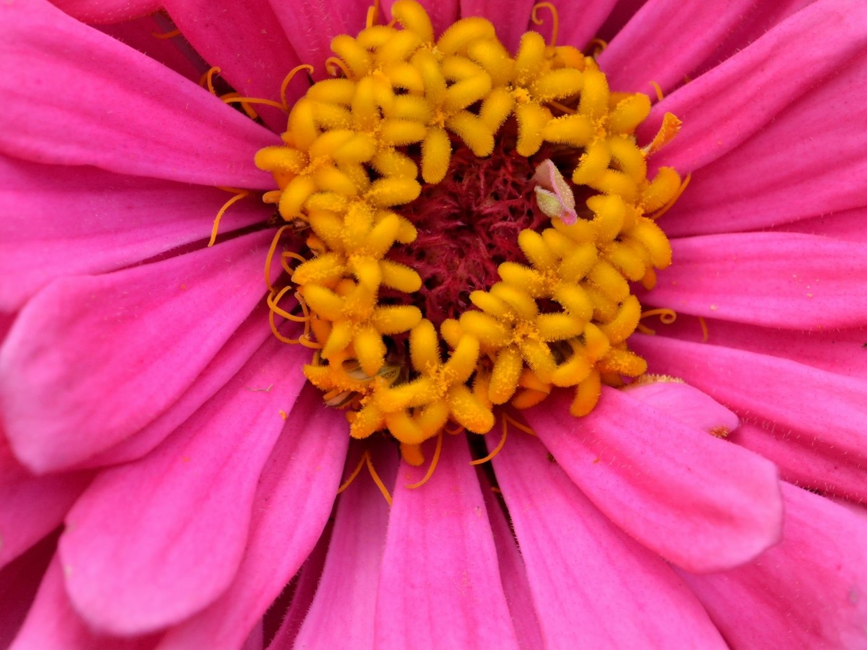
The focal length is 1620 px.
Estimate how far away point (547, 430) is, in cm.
9.8
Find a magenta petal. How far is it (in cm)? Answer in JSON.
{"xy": [818, 280], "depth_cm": 9.7}
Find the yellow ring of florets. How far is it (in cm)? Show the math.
Pixel: (379, 180)
Endpoints: (415, 3), (495, 422)
Apparent size = √((495 - 415)² + (422 - 3)²) = 427 px
Real size ≈ 2.6 cm
Distance from the camera = focal length × real size / apparent size = 1620 × 2.6 / 427 = 9.9 cm
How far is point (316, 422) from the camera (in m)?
0.096
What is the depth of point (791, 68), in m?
0.096
